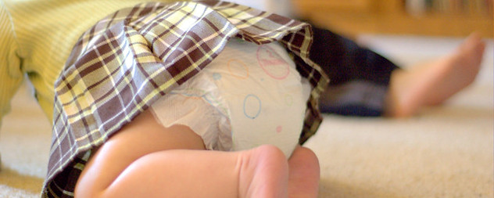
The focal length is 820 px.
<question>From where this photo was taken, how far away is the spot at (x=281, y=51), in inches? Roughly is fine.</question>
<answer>The depth is 42 in.</answer>
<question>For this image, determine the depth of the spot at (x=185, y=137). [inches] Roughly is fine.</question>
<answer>38 in.</answer>
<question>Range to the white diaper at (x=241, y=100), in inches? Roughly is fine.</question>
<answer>Somewhere near 38 in.</answer>
